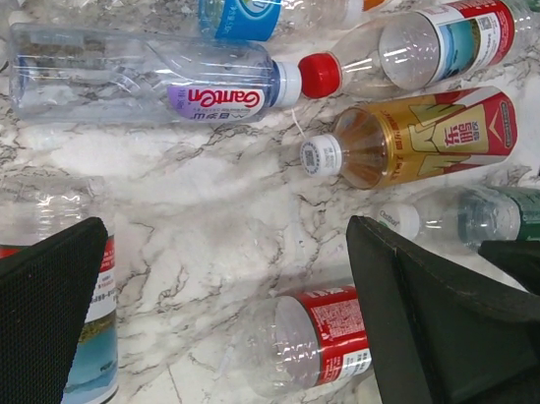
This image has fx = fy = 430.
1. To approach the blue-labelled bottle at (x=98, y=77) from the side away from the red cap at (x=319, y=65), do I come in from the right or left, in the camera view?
Left
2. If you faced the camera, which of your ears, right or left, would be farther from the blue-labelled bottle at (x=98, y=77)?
Left
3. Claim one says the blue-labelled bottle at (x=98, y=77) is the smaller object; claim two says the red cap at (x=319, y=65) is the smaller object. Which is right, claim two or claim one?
Claim two
